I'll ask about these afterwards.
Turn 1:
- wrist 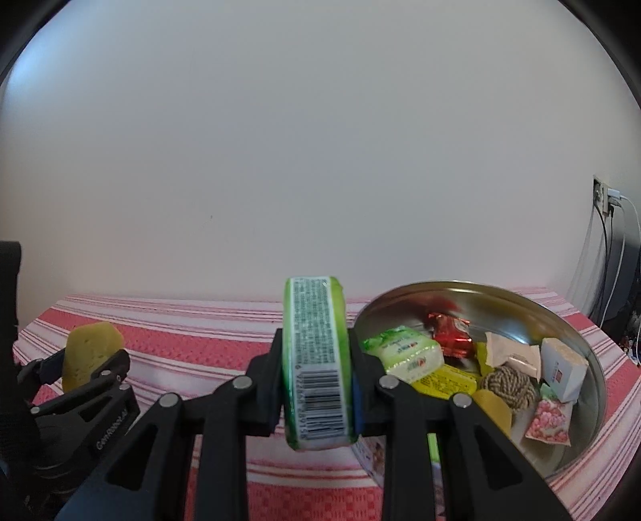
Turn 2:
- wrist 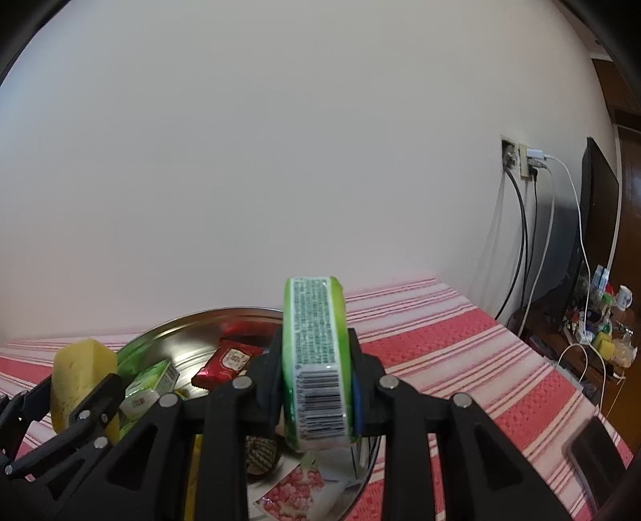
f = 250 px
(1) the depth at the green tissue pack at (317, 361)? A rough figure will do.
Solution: 0.09m
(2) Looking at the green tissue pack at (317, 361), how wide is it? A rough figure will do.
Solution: 0.03m
